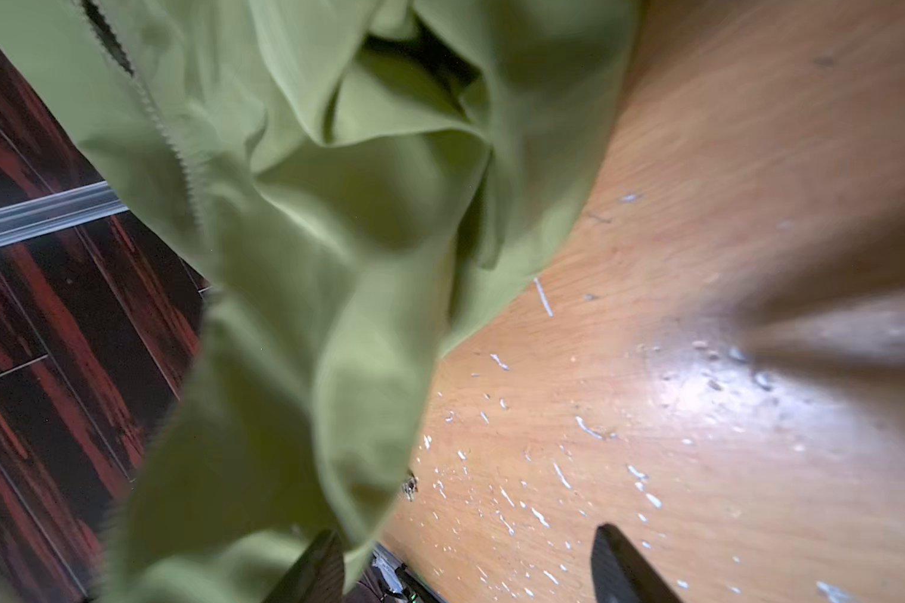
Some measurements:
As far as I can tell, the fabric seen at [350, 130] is 9.8 centimetres from the camera.
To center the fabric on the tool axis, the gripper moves 2.6 centimetres left and 8.3 centimetres up.
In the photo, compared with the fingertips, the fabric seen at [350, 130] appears higher.
